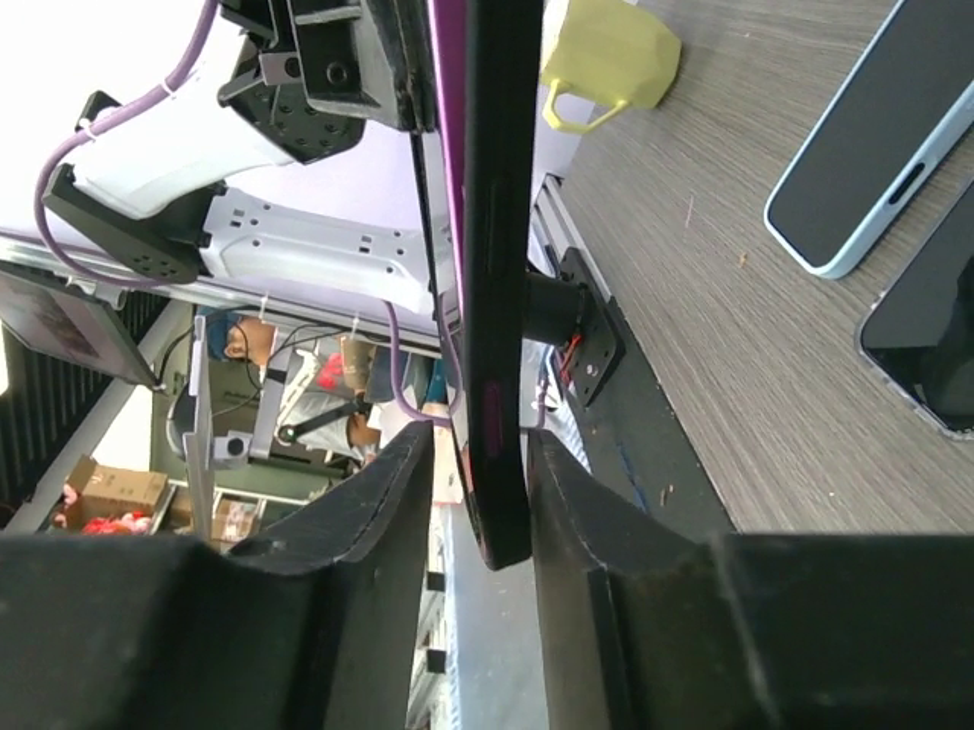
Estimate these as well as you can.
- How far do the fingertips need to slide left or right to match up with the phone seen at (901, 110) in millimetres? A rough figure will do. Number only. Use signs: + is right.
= 182
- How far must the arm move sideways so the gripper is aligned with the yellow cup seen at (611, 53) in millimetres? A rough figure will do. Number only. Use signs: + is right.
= 98
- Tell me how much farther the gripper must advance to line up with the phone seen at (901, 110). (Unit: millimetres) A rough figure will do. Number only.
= 169
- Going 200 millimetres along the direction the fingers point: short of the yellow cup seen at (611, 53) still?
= yes
